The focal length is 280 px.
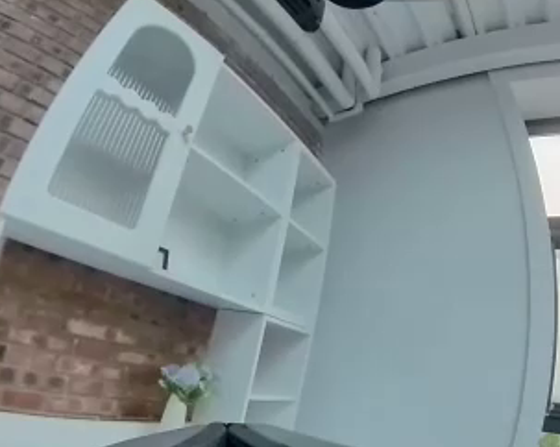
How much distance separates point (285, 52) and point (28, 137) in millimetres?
1268

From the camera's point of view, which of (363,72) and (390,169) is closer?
(363,72)

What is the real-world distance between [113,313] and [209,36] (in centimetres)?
129.7

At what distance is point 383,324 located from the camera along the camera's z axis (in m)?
1.197

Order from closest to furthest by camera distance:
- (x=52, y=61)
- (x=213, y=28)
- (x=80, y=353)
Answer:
(x=80, y=353) → (x=52, y=61) → (x=213, y=28)

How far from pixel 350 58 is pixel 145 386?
5.451 feet

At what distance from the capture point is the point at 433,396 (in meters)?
0.944

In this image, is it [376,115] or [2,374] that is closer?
[2,374]

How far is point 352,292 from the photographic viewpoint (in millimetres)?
1346

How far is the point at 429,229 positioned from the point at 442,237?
0.070 m

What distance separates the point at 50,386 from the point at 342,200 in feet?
5.204

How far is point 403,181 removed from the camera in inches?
57.77

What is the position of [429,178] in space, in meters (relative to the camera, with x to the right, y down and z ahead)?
(0.751, -0.243, 1.397)

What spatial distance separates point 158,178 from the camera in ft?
1.818

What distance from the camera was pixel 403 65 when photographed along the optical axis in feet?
5.296

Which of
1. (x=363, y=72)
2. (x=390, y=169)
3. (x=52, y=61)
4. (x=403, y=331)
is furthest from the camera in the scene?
(x=390, y=169)

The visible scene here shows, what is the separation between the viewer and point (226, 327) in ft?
2.797

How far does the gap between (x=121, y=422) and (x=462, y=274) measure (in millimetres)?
1388

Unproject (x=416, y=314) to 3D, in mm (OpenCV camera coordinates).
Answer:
(603, 370, 1141)

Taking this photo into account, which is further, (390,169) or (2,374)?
(390,169)

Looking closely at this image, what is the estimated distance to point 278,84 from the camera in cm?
162.3

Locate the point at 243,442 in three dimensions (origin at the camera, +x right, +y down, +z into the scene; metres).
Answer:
(-0.011, 0.079, 0.081)

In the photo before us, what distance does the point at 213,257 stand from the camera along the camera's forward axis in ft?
3.135
